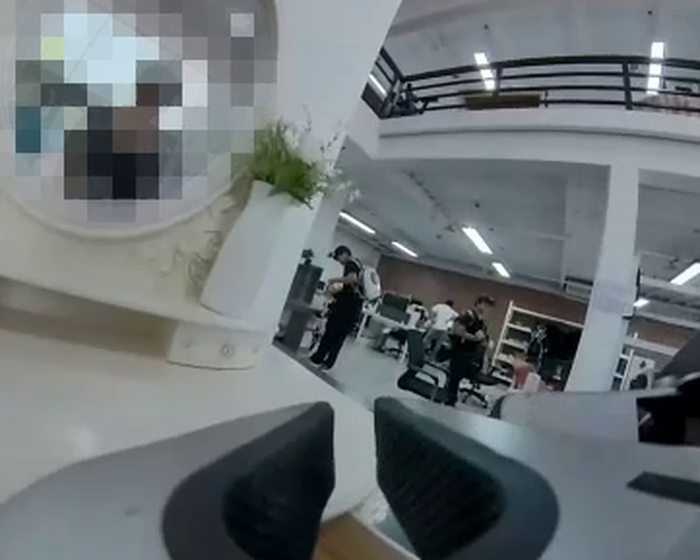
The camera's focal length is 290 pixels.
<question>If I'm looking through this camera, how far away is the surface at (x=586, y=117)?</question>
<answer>165 cm</answer>
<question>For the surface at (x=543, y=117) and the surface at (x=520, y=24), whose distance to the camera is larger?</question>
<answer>the surface at (x=520, y=24)</answer>
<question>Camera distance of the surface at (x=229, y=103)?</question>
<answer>47 cm</answer>
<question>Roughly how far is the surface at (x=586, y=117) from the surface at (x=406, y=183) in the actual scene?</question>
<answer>232 cm</answer>
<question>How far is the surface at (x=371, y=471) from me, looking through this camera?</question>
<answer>33 cm</answer>
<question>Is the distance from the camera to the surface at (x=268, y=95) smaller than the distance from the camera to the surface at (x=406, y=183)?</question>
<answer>yes</answer>
